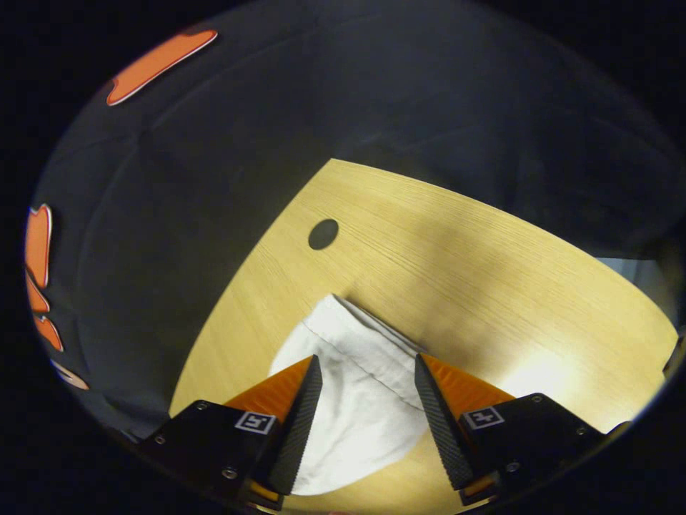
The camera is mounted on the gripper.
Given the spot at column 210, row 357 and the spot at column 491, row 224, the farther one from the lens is the spot at column 210, row 357.
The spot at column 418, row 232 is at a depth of 24.6 cm.
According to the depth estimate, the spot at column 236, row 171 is 29.9 cm from the camera.
